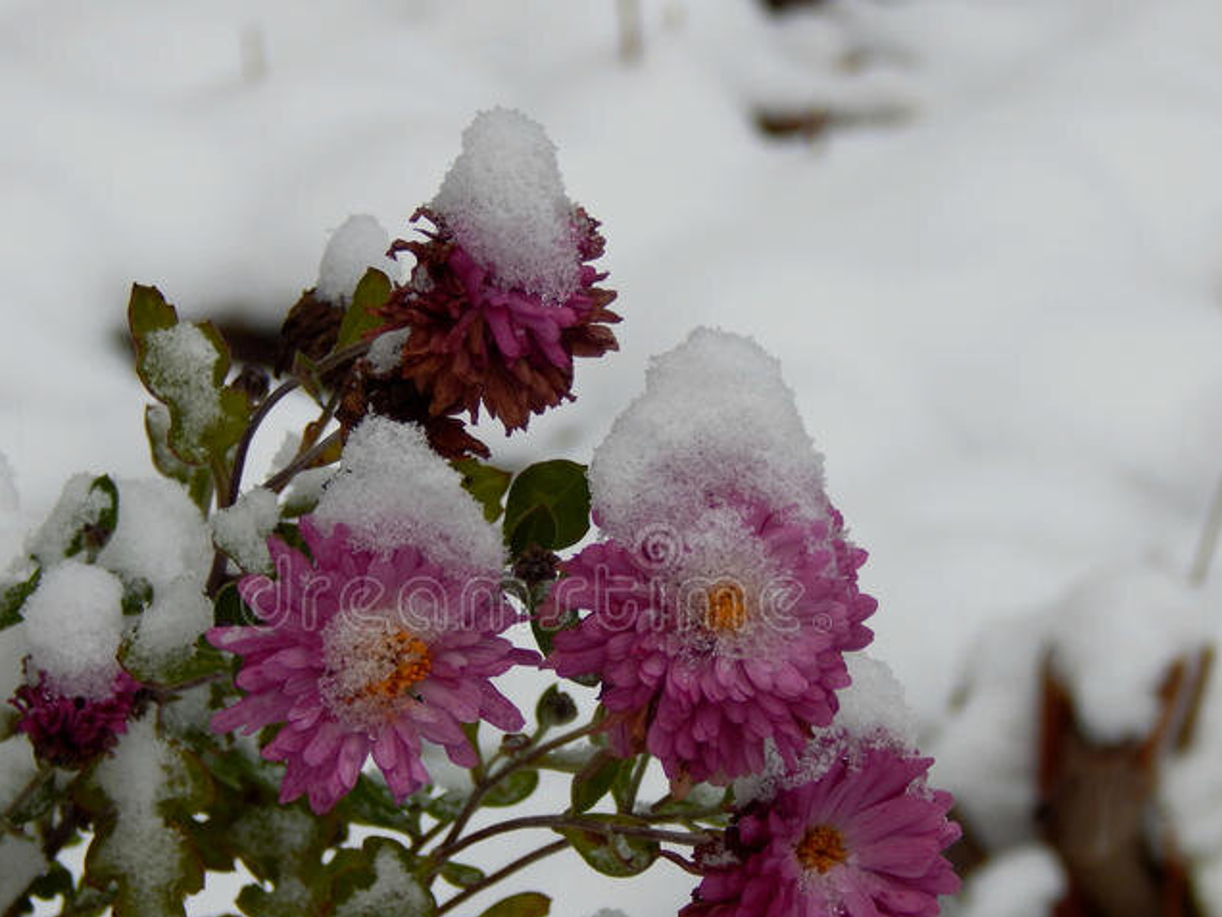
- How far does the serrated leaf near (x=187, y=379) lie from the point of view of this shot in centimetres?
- 38.6 centimeters
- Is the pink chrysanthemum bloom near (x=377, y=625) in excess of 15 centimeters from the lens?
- yes
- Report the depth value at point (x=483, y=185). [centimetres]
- 35.8 centimeters
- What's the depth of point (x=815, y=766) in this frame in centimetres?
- 36.3 centimeters
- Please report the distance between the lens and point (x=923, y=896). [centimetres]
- 36.1 centimeters
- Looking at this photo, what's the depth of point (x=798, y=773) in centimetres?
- 36.2 centimeters
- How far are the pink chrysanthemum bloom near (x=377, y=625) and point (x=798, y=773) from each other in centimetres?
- 7.1 centimeters
